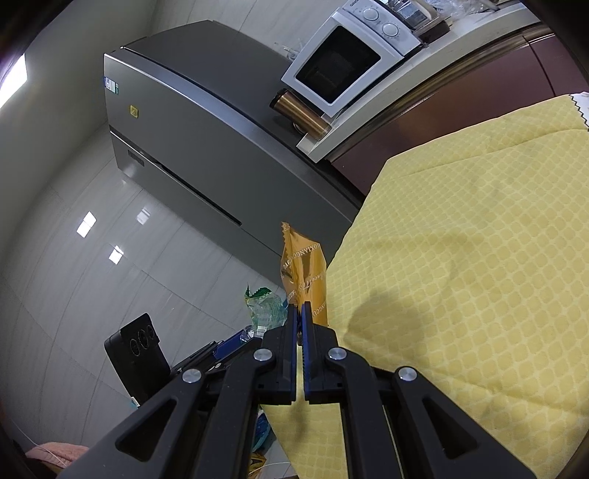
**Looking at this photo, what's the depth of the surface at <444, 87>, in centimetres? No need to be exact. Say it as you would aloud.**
thirty-one centimetres

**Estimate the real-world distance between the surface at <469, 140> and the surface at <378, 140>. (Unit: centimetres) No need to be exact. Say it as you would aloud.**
thirty-seven centimetres

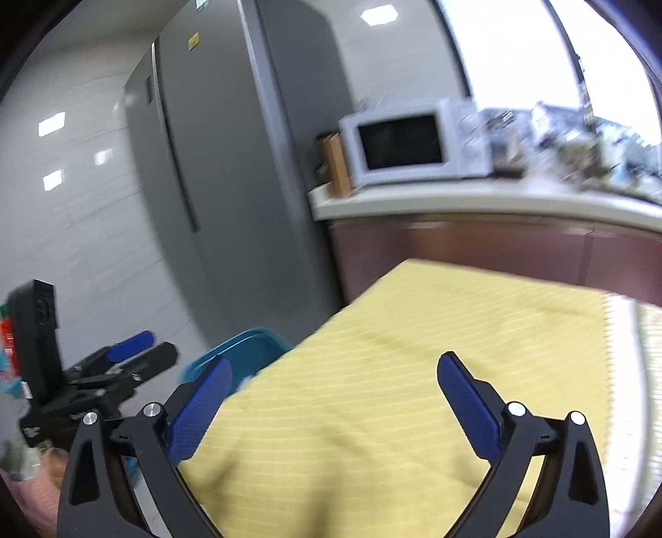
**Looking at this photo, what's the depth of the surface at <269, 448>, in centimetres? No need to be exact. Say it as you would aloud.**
nineteen centimetres

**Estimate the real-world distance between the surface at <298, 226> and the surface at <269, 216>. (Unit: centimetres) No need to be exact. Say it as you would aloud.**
nine centimetres

